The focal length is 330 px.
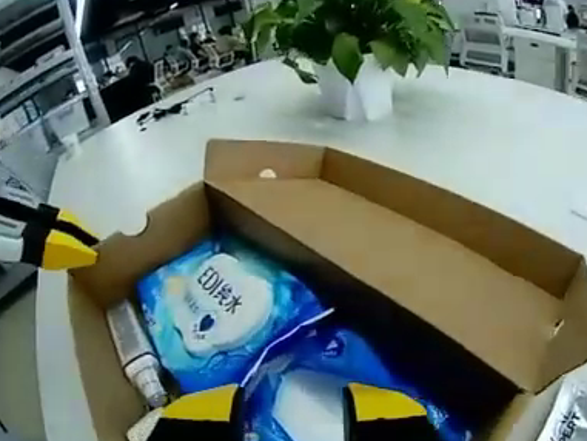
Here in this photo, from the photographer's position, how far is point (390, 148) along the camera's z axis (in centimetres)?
46.6

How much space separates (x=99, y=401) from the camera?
135 millimetres

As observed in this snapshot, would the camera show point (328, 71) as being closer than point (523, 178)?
No

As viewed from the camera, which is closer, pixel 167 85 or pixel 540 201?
pixel 540 201

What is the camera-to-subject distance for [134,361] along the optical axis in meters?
0.210

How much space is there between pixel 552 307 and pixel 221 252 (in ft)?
0.896

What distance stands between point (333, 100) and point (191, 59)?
6.070 m

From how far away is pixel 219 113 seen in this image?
859mm

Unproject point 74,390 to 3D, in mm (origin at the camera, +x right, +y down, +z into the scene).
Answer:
(-209, 157, 224)

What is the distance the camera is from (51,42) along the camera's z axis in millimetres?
2549

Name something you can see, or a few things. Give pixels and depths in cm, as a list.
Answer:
- blue wipes pack (214, 306): 22.4 cm
- open shoe box (307, 267): 19.8 cm

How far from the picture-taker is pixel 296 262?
208mm

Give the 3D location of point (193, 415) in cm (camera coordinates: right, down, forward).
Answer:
(-3.0, 5.7, 8.0)

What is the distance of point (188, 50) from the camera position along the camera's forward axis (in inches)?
218.27

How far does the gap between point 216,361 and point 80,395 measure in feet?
0.546

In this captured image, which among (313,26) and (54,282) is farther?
(313,26)

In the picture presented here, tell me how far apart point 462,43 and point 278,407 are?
132.86 inches

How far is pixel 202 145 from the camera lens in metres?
0.659
